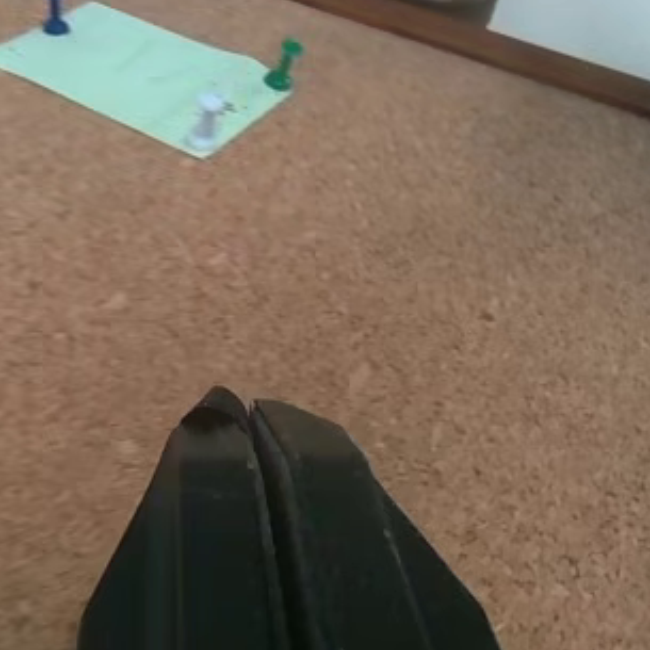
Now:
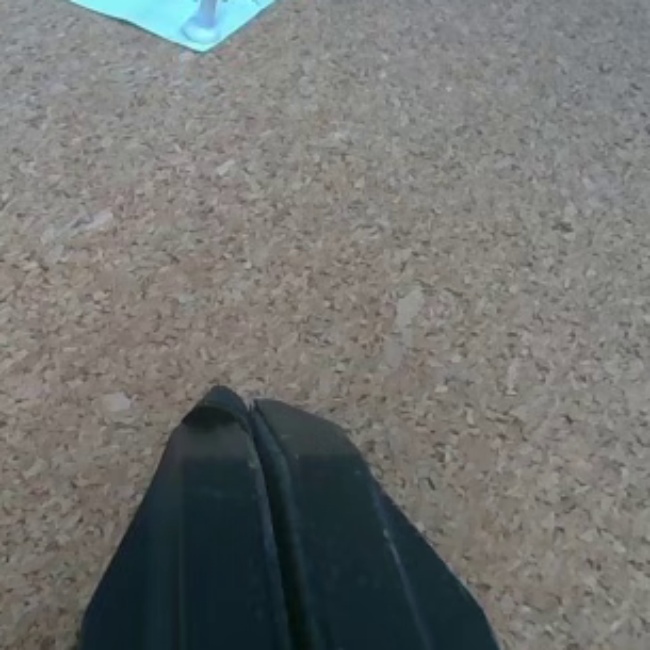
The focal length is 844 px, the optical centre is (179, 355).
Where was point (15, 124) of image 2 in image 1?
[47, 217]
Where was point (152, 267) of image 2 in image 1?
[156, 340]
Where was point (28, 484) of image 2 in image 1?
[58, 508]
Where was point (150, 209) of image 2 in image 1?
[156, 293]
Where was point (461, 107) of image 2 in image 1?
[412, 213]
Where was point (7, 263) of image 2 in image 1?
[41, 333]
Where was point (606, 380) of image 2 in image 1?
[510, 441]
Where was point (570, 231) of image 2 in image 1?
[492, 320]
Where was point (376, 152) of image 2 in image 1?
[340, 249]
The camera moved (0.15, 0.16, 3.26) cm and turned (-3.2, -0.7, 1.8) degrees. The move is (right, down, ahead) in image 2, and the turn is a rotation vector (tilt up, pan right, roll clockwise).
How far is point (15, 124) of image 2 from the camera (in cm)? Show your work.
In image 1: (47, 217)
Lens distortion: small
Without the rotation = (47, 217) rotated by (3.2, 0.7, -1.8) degrees = (51, 173)
Shift in y = 173 − 124 = 49 px
Pixels from centre = 173 − 355 = -182 px
Depth = (focal length × move down − pixels from centre × move ahead) / shift = (844 × 0.16 − (-182) × 3.26) / 49 = (135.04 − (-593.32)) / 49 = 728.36 / 49 = 14.9 cm
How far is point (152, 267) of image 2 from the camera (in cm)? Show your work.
In image 1: (156, 340)
Lens distortion: small
Without the rotation = (156, 340) rotated by (3.2, 0.7, -1.8) degrees = (165, 293)
Shift in y = 293 − 267 = 26 px
Pixels from centre = 293 − 355 = -62 px
Depth = (focal length × move down − pixels from centre × move ahead) / shift = (844 × 0.16 − (-62) × 3.26) / 26 = (135.04 − (-202.12)) / 26 = 337.16 / 26 = 13.0 cm
